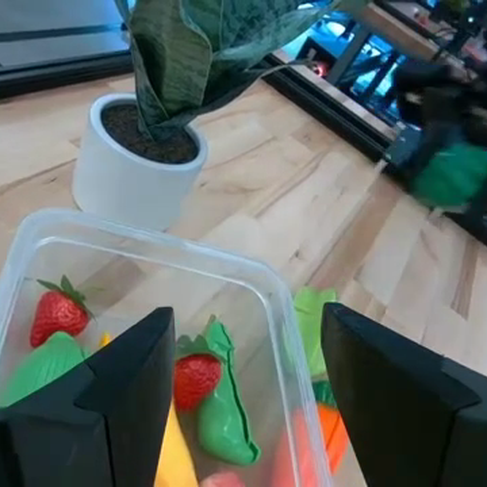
how far is the hand from the container @ (140, 269) at the finger tips
Tell me briefly.
Around 17.5 centimeters to the container @ (140, 269).
how far is the hand from the strawberry @ (61, 315) at the finger tips
Tell me briefly.
Around 16.9 centimeters to the strawberry @ (61, 315).
how far is the hand from the green pod @ (53, 359) at the finger tips
Tell me briefly.
Around 14.8 centimeters to the green pod @ (53, 359).
